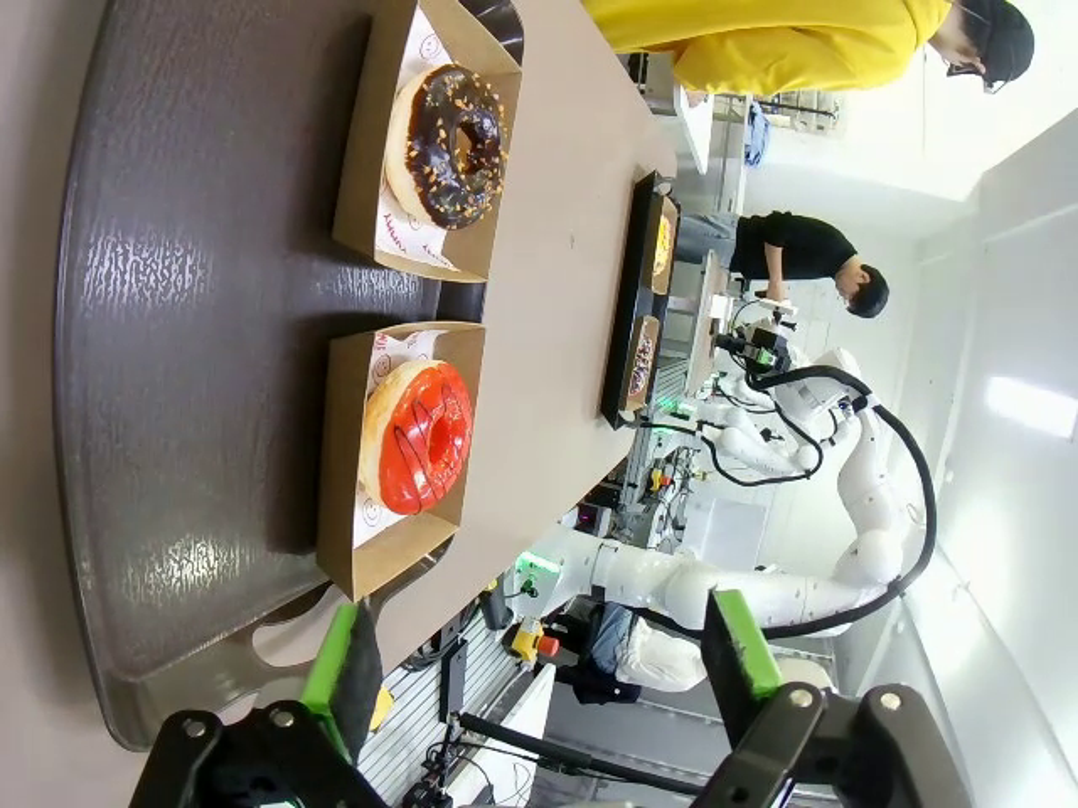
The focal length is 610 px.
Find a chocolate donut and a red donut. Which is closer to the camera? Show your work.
Chocolate donut: at (443, 147), depth ≈ 28.8 cm
Red donut: at (416, 419), depth ≈ 32.8 cm
Compare the depths: 28.8 < 32.8
Closer: chocolate donut
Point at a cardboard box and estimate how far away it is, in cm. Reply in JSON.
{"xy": [346, 391], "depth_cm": 28.0}
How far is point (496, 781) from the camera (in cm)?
106.6
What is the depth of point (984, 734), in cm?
188.4
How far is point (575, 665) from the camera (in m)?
3.167
